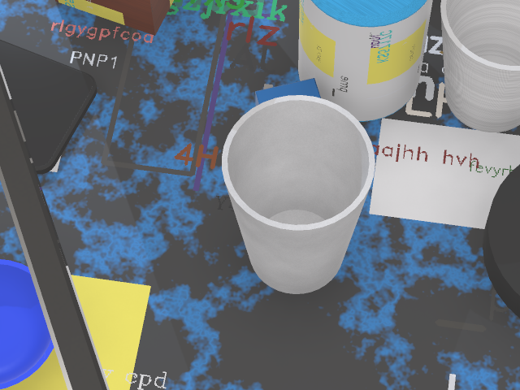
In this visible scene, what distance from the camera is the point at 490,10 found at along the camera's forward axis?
821 mm

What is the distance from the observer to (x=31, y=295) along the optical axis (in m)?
0.783

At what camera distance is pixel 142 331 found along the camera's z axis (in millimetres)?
781

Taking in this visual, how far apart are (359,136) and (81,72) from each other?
0.212 metres

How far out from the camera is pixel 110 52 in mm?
865

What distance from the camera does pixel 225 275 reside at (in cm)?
79.6

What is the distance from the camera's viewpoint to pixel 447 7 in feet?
2.557

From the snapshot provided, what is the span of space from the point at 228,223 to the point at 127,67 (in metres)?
0.124

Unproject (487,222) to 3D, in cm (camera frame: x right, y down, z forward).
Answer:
(12.8, 1.5, 78.6)

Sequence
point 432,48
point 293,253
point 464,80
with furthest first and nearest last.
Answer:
point 432,48 → point 464,80 → point 293,253

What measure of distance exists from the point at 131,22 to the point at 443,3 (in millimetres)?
204

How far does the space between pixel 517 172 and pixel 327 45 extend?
5.18 inches

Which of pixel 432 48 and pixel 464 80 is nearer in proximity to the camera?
pixel 464 80

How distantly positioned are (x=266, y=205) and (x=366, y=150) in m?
0.101

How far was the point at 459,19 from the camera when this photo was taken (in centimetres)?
81.3

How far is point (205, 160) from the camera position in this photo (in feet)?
2.723

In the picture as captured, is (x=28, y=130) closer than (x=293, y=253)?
No

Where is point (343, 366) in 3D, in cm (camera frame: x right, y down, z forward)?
(4.6, 9.4, 77.1)

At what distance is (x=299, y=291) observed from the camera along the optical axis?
0.786 m

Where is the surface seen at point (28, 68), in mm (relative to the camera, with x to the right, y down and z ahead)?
(-141, -77, 851)

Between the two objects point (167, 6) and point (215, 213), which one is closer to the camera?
point (215, 213)

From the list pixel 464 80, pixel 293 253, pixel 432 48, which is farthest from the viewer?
pixel 432 48

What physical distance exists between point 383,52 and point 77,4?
0.213m
